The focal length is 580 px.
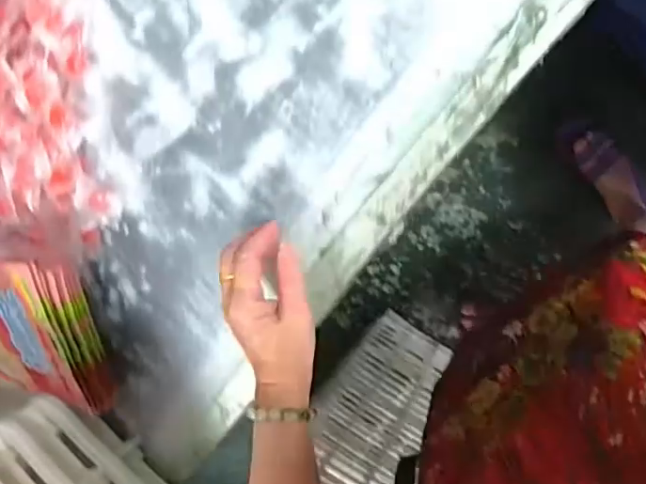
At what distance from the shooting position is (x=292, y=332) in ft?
1.264

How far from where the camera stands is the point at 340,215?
419mm

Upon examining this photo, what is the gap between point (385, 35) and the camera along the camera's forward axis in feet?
1.213

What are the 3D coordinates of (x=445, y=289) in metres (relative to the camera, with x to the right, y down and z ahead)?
(0.233, 0.093, 1.100)

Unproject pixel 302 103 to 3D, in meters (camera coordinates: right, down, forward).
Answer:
(-0.016, -0.098, 0.406)

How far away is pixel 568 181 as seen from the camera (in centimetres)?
92.0

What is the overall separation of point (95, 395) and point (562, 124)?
0.798m

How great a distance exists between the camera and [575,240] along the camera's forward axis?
93.8cm

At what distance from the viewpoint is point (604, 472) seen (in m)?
0.411

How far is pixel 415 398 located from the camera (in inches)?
37.37

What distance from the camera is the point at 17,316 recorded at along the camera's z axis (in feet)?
1.691

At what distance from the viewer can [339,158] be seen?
1.336ft

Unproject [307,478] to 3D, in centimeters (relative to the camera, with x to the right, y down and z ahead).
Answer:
(-1.6, 15.6, 36.8)
